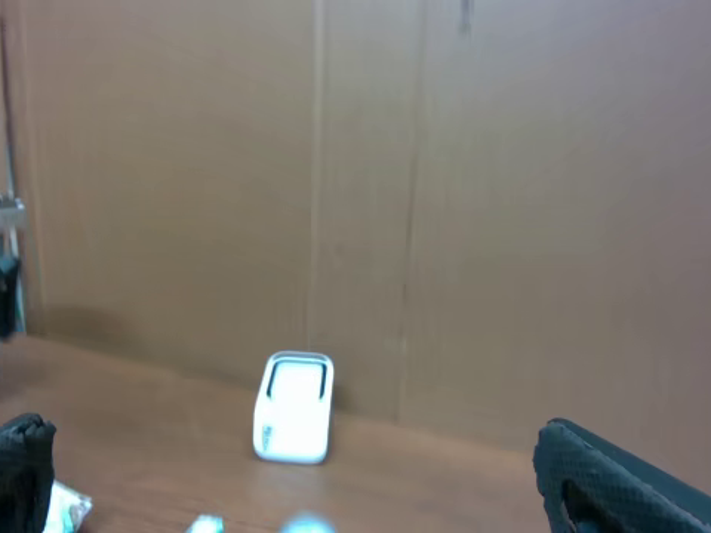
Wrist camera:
So which is further, the spot at pixel (153, 317) or the spot at pixel (693, 499)?
Answer:
The farther one is the spot at pixel (153, 317).
Estimate the distance that separates the spot at pixel (153, 317) and the spot at pixel (36, 320). Answer in centimeters.
Answer:
About 34.7 centimeters, straight-line.
what depth is the spot at pixel (36, 320) at
Answer in centimeters.
Answer:
About 96.2 centimeters from the camera.
Tell me the distance from the viewpoint to the spot at pixel (547, 351). Answer in centimeters.
Answer:
I'd estimate 60.3 centimeters.
The spot at pixel (633, 141) vs the spot at pixel (45, 464), which is nearer the lens?
Answer:
Going with the spot at pixel (45, 464).
Where along the depth axis is the spot at pixel (5, 308), counting from the camera? Answer in centimeters.
Answer:
Looks like 38.0 centimeters.
